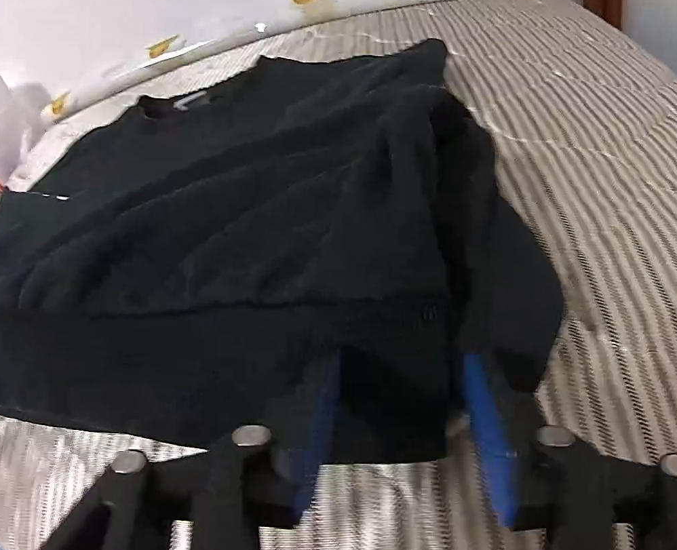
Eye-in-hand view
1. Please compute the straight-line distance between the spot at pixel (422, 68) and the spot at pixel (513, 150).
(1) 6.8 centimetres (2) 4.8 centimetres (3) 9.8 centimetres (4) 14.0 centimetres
(3) 9.8 centimetres
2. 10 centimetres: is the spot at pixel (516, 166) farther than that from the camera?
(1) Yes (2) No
(1) Yes
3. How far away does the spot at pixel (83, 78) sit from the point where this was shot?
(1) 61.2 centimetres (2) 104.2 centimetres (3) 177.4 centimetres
(1) 61.2 centimetres
